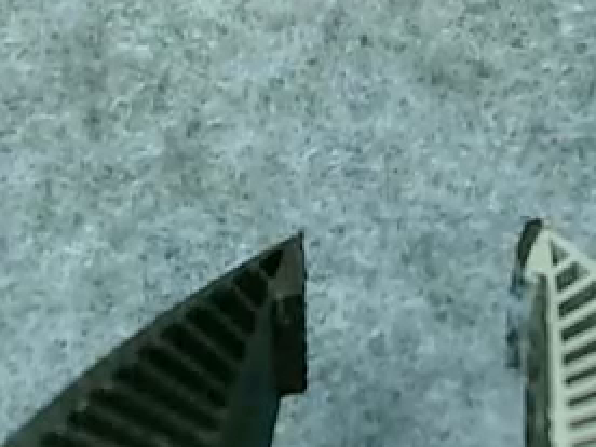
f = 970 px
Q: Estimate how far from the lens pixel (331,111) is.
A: approx. 13.6 centimeters
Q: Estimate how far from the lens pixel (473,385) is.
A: approx. 13.5 centimeters
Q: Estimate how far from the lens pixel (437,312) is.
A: approx. 13.6 centimeters
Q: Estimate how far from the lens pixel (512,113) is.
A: approx. 13.3 centimeters
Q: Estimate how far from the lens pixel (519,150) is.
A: approx. 13.4 centimeters
